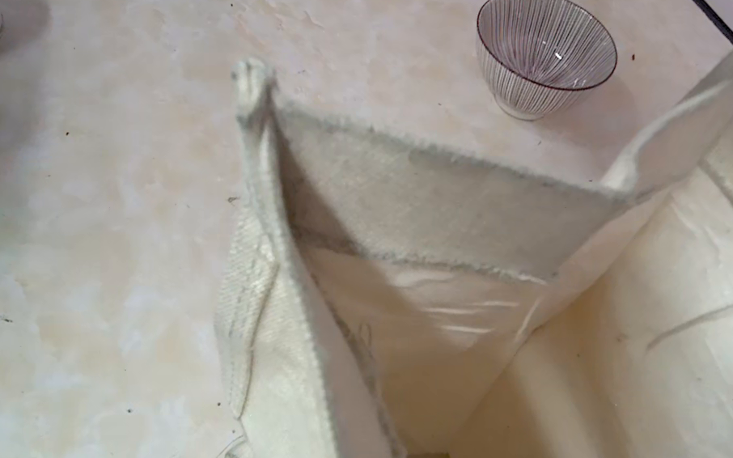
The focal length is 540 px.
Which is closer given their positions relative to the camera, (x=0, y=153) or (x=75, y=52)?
(x=0, y=153)

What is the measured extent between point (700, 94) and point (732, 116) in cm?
1.5

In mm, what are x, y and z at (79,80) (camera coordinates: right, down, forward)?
(-218, -103, 440)

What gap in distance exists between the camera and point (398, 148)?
9.5cm

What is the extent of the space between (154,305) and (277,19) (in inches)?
11.07

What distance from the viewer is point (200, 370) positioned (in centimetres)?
31.9

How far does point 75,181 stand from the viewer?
1.266ft

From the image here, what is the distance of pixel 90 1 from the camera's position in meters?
0.494

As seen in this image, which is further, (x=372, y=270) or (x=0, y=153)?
(x=0, y=153)

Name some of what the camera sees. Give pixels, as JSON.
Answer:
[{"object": "glass bowl", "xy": [546, 51]}]

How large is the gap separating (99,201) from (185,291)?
90mm

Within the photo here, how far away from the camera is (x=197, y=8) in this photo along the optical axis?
0.506m

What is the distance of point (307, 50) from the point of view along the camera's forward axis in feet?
1.610

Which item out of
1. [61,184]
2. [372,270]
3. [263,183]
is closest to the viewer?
[263,183]

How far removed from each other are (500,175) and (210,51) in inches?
16.56

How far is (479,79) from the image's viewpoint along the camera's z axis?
19.51 inches

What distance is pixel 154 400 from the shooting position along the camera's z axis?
306 mm

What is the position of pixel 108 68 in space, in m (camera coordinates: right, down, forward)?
(-0.201, -0.114, 0.451)
